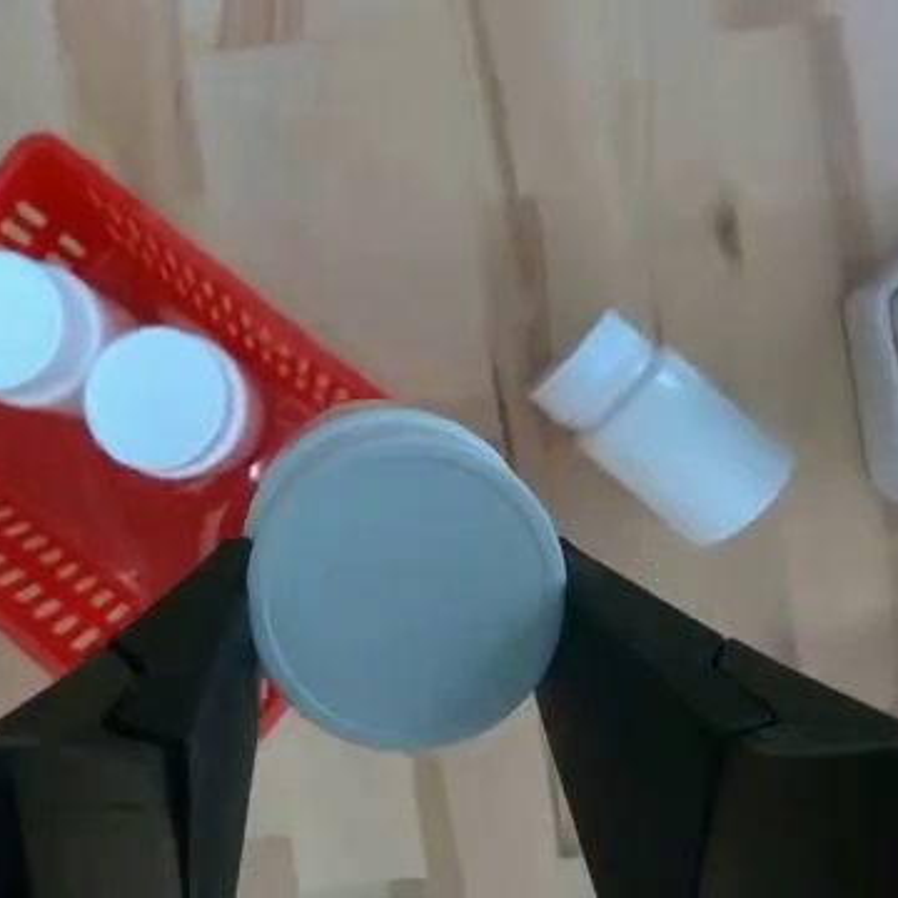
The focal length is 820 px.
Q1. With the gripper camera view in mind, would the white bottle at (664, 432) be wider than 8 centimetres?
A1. no

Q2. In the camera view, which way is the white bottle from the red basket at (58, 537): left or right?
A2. right

